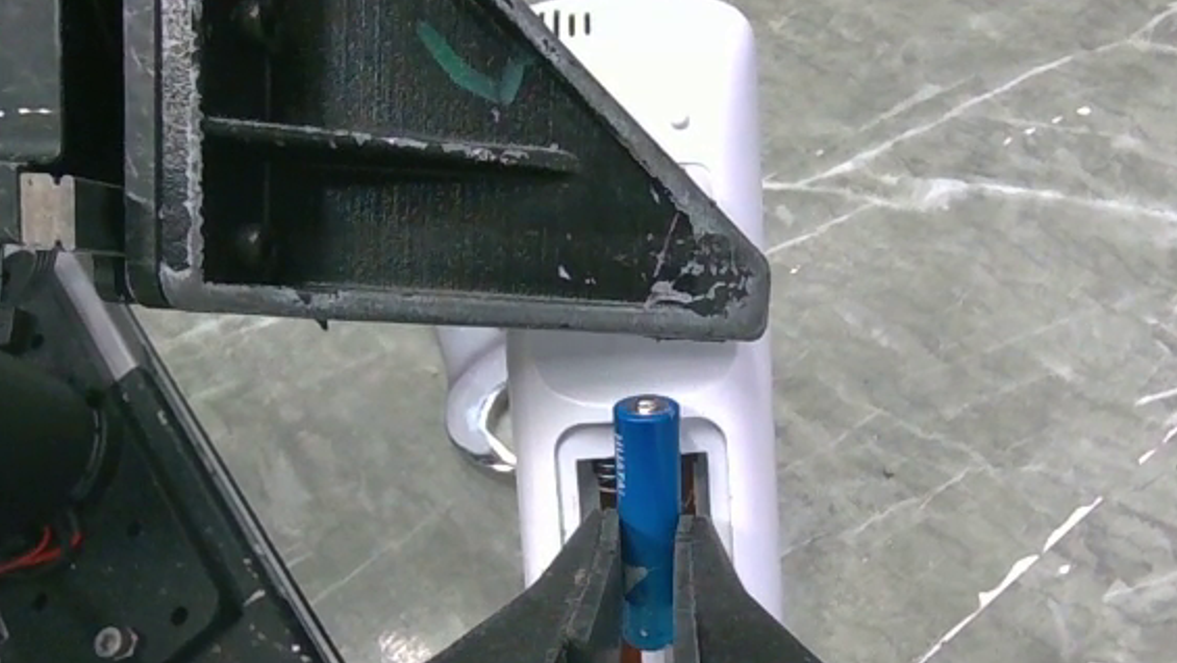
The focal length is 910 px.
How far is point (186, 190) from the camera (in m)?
0.12
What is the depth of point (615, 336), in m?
0.14
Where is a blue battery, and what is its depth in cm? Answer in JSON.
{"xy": [646, 413], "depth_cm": 12.7}
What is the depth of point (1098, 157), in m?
0.32
